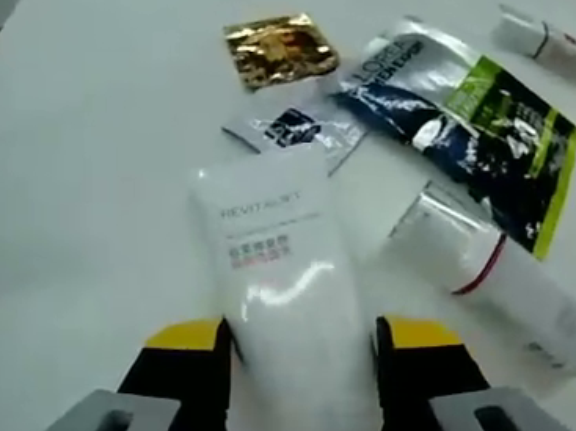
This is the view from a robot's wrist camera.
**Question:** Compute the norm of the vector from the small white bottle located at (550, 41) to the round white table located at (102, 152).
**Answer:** 33.0cm

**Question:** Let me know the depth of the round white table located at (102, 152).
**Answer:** 16.5cm

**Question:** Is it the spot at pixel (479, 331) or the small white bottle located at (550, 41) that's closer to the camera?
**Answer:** the spot at pixel (479, 331)

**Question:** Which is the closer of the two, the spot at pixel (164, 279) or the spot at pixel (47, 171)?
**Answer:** the spot at pixel (164, 279)

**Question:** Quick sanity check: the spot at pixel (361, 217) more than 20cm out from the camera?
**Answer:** no

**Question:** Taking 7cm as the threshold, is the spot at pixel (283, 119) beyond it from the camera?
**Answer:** yes

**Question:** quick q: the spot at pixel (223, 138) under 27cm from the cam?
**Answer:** yes

